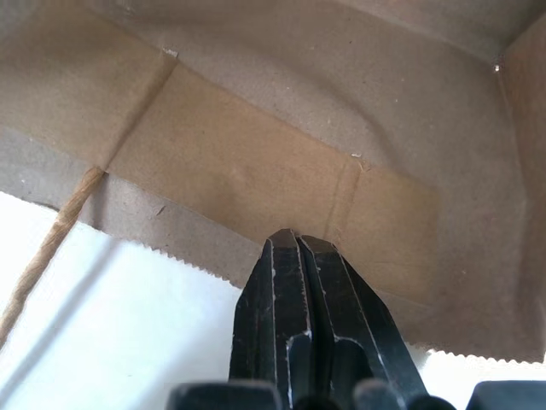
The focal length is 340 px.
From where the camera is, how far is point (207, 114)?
0.377 feet

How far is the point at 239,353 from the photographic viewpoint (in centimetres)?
5.9

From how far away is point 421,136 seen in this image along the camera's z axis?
0.126m

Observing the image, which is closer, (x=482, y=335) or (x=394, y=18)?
(x=482, y=335)

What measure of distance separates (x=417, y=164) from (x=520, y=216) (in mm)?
38

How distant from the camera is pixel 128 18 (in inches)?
4.73

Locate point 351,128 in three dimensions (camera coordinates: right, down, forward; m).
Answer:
(0.030, -0.028, 0.122)

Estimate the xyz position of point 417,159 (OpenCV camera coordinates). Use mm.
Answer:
(54, -17, 122)

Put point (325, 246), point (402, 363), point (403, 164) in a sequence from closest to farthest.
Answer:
1. point (402, 363)
2. point (325, 246)
3. point (403, 164)

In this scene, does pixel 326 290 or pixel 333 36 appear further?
pixel 333 36

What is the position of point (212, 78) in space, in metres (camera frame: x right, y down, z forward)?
(-0.021, -0.046, 0.121)

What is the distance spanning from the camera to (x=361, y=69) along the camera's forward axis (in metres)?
0.133

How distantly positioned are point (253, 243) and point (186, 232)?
0.067ft

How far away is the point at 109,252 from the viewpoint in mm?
102

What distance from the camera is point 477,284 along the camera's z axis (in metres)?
0.104

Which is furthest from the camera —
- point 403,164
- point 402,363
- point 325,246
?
point 403,164

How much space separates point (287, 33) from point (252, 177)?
64 millimetres

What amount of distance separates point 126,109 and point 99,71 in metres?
0.018

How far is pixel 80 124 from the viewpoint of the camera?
103 millimetres

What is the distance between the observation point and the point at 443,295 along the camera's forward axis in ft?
0.335

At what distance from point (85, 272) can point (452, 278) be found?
0.116 m

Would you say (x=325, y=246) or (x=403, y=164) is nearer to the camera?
(x=325, y=246)

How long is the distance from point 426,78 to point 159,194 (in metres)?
0.114
